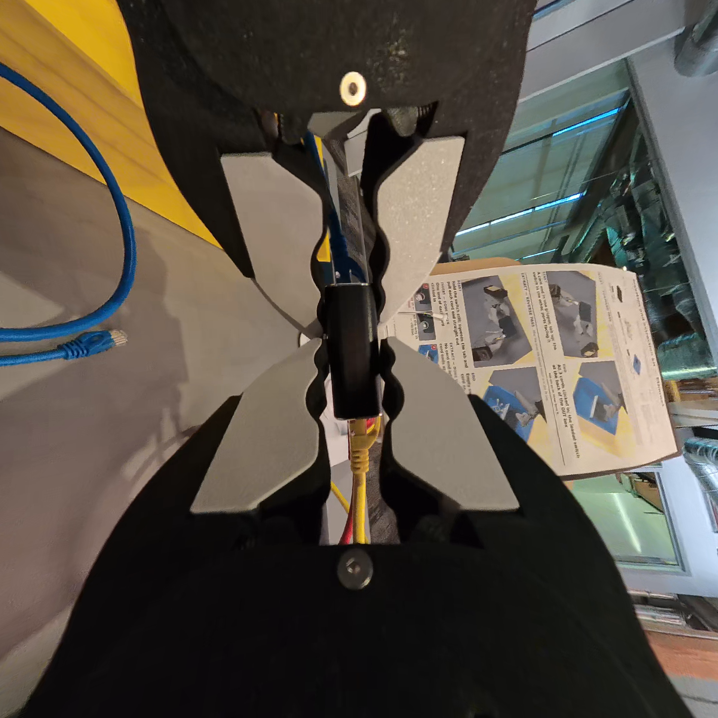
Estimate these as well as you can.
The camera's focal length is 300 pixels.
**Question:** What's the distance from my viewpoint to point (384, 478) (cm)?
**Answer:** 7.6

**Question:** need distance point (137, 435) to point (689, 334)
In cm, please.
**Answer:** 439.4

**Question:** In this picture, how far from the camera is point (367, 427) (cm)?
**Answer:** 14.7

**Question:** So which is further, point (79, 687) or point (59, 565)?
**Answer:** point (59, 565)

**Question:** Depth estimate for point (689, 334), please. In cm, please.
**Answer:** 296.6

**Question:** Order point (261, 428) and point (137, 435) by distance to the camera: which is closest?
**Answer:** point (261, 428)

